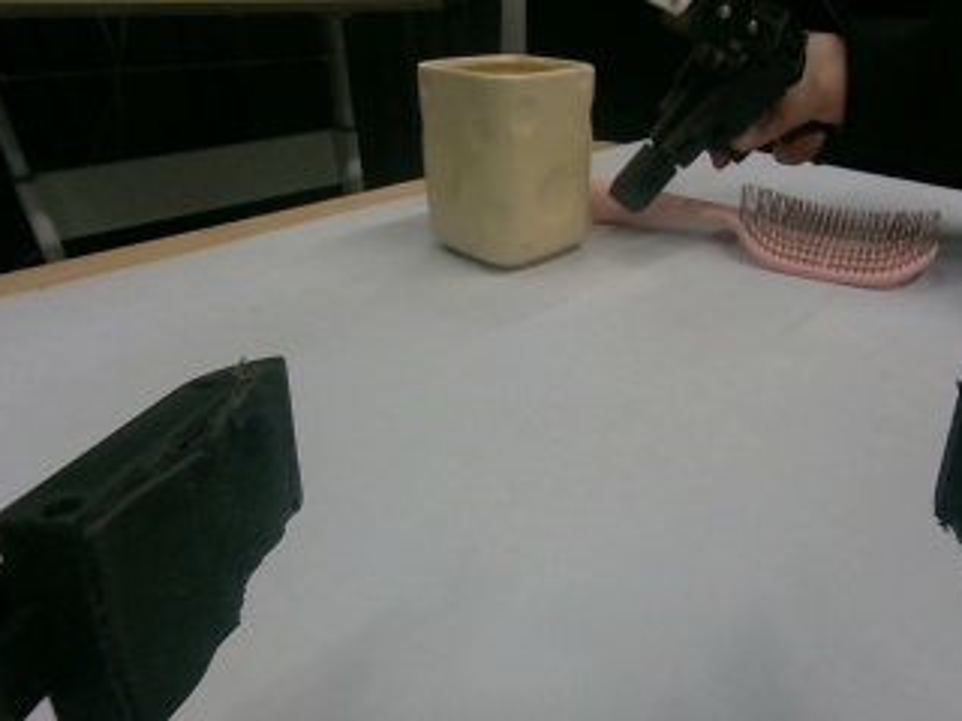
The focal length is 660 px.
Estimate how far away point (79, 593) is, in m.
0.06
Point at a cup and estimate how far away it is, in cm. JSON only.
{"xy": [506, 103], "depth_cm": 33.9}
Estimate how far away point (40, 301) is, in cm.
34.8
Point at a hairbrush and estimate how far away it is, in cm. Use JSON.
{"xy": [846, 247], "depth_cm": 41.2}
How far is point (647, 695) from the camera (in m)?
0.17
